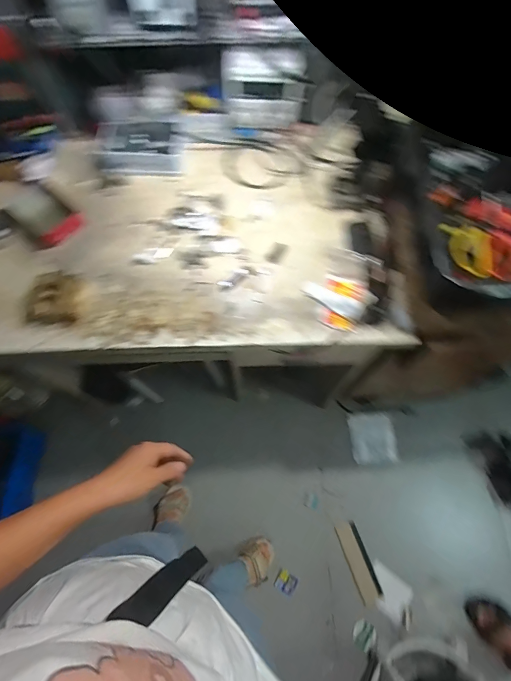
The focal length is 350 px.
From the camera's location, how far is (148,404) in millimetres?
1290

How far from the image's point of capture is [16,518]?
0.32 m

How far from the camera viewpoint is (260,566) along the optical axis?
1.05 m

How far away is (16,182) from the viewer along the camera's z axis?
0.71 metres

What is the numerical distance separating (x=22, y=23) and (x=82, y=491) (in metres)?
0.76

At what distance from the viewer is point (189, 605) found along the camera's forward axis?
37.1cm

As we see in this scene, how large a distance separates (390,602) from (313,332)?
38.97 inches

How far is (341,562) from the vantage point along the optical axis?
1112 millimetres

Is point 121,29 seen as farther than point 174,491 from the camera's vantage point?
No

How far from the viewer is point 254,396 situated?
134.0cm

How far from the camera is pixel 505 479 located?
1.14m

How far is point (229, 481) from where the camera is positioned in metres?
1.25

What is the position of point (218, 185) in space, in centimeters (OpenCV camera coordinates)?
(-7.8, -32.4, 72.2)

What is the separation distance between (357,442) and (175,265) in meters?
0.93

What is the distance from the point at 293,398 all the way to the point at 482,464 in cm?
67.6

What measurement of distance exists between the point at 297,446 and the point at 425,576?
551mm

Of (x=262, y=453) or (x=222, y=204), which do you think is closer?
(x=222, y=204)

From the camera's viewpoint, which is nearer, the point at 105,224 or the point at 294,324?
the point at 294,324

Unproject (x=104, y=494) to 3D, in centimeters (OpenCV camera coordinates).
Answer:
(-16.2, 16.5, 37.0)

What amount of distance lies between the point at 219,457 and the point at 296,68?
1158 millimetres

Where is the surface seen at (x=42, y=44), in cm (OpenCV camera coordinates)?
(-36.9, -51.3, 59.7)
